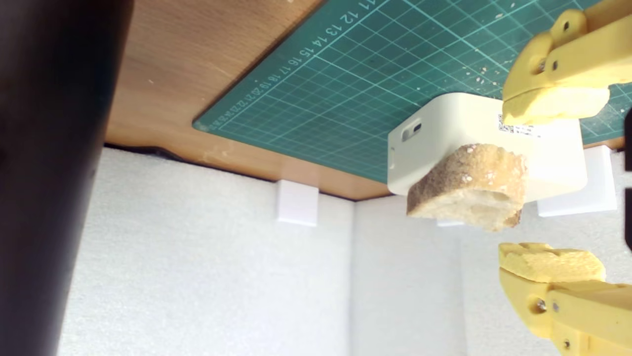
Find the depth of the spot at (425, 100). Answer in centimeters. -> Approximately 30.1 cm.
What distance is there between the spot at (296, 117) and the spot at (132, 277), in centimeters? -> It's about 28.7 cm.
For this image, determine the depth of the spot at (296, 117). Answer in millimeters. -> The camera is 352 mm from the spot at (296, 117).
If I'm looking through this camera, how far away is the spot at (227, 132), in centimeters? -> 40.3 cm.
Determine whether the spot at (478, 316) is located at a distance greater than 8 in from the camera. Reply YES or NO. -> YES.
